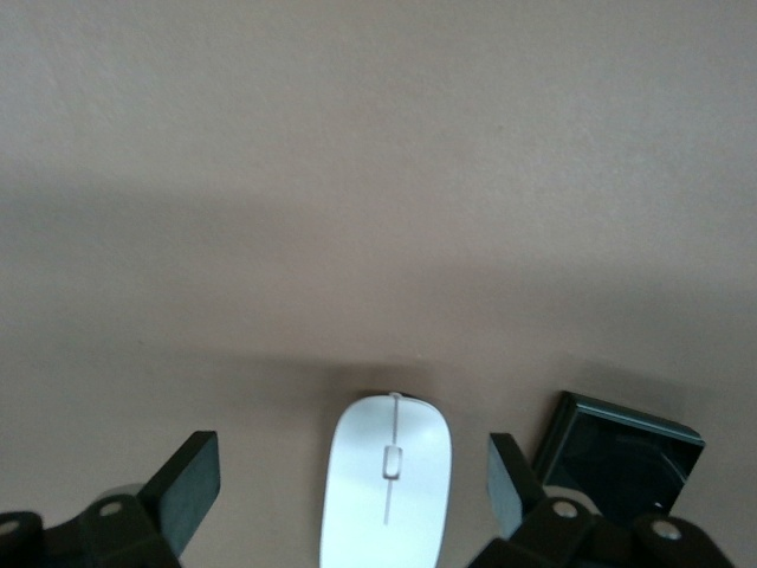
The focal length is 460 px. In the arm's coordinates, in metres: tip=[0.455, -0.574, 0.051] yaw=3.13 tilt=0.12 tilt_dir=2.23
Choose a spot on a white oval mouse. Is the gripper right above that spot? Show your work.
White oval mouse: pixel (390, 462)
Where the gripper would land: (352, 418)
Gap right in the image ≈ 0.016 m
Gap up in the image ≈ -0.018 m
Image right, in the arm's axes = (cos(yaw), sin(yaw)) = (cos(3.13), sin(3.13)) = (-1.000, 0.012)
Image up, in the arm's axes = (-sin(yaw), cos(yaw)) = (-0.012, -1.000)
Move = gap right × image right + gap up × image up = 0.016 × (-1.000, 0.012) + (-0.018) × (-0.012, -1.000) = (-0.016, 0.018) m
Goal = tip + move = (0.455, -0.574) + (-0.016, 0.018) = (0.439, -0.556) m
Length of the move = √((-0.016)² + 0.018²) = 0.024 m
Lined up (within 0.02 m)? 0.024 ≥ 0.02, so no
